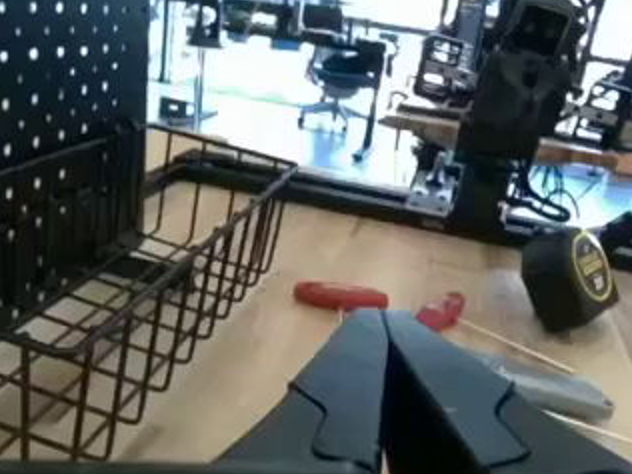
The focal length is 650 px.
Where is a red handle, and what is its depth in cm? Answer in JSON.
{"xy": [329, 295], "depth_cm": 45.9}
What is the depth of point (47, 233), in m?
0.41
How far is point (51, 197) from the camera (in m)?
0.41
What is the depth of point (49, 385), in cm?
34.2
